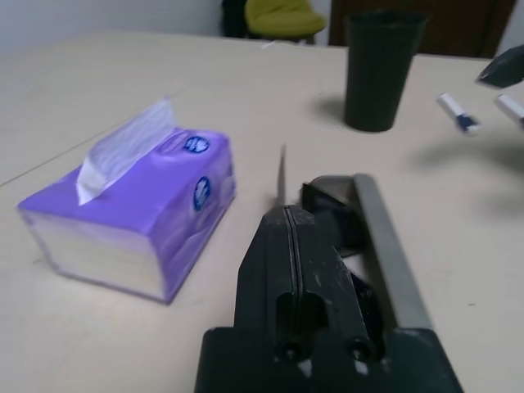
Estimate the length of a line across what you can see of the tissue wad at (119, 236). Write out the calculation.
Real span ≈ 14.9 cm
Endpoints: (51, 264), (234, 190)
Apparent span = √((234 - 51)² + (264 - 190)²) = 197 px
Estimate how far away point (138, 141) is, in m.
0.24
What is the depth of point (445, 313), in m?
0.20
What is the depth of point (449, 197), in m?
0.29
